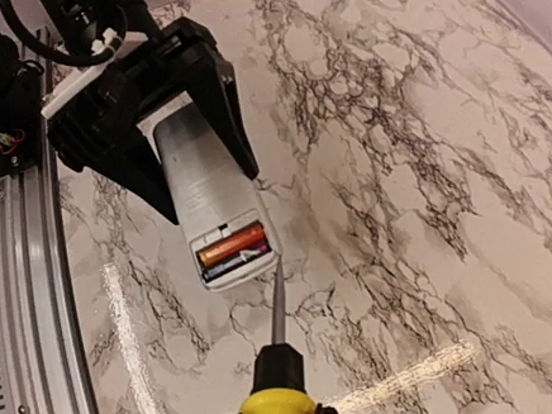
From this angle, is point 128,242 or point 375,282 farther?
point 128,242

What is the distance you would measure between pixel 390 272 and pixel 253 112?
0.809 feet

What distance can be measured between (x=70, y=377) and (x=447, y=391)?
35.7cm

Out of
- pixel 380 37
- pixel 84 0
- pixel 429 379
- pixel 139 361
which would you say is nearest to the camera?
pixel 84 0

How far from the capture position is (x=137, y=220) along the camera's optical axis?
45.3cm

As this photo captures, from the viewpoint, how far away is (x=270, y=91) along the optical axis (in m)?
0.526

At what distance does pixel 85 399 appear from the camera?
1.194 feet

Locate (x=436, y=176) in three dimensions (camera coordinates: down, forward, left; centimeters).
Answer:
(-3.3, 45.2, -17.4)

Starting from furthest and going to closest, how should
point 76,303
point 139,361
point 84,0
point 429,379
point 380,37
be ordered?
point 380,37, point 76,303, point 139,361, point 429,379, point 84,0

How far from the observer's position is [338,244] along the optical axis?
0.423 m

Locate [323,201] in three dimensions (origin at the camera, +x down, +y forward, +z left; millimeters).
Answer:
(-5, 448, -49)

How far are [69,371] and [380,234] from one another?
340 mm

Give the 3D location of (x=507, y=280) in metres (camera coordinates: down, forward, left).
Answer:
(0.073, 0.391, -0.231)

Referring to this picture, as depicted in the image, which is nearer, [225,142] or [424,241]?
[225,142]

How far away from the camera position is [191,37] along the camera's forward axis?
22.3cm

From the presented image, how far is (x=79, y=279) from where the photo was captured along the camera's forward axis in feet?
1.393

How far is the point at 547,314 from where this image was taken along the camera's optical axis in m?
0.369

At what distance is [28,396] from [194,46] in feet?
1.225

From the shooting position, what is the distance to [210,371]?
374mm

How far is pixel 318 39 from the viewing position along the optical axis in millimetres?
567

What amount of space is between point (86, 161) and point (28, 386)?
0.330 m

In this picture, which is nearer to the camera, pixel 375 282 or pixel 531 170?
pixel 375 282

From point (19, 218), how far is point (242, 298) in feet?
0.965
